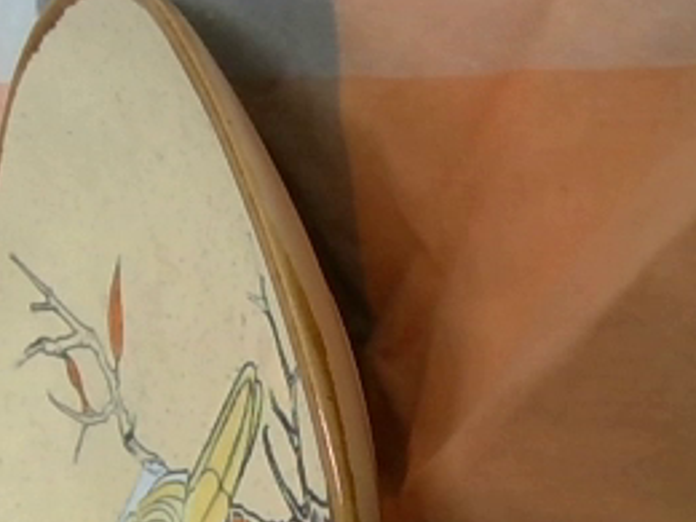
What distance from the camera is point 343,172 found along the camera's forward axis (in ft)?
0.570

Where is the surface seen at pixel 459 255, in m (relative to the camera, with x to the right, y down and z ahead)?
(0.016, -0.001, 0.157)

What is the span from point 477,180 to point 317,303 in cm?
3.0

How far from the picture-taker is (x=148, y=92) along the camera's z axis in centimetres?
20.6

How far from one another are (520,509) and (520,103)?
56mm

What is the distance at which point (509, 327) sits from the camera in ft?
0.487

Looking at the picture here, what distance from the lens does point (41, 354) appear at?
0.831ft

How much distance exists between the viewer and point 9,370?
0.878 ft

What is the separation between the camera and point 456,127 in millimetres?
159

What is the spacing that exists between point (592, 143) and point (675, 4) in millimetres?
20

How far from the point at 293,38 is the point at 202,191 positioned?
0.031m

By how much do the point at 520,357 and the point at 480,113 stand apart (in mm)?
36

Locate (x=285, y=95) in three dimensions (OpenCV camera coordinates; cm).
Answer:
(-1.0, -2.7, 18.4)

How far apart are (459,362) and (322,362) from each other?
2.2 cm

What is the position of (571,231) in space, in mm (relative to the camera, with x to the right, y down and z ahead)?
(30, -4, 141)

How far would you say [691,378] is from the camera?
125 mm

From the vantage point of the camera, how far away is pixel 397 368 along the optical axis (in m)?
0.164

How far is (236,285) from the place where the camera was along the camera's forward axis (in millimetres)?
186
